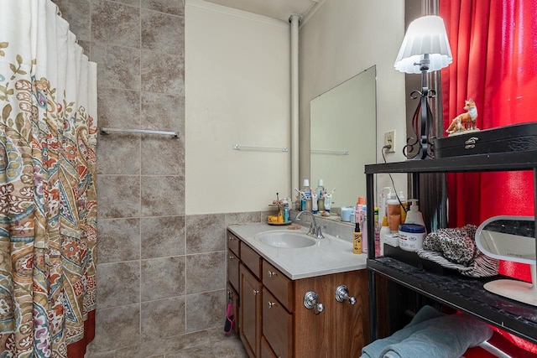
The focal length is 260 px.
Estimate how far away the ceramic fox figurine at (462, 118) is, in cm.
79.2
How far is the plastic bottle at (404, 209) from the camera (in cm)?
109.5
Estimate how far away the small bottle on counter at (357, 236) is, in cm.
123.8
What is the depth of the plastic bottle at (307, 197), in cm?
195.8
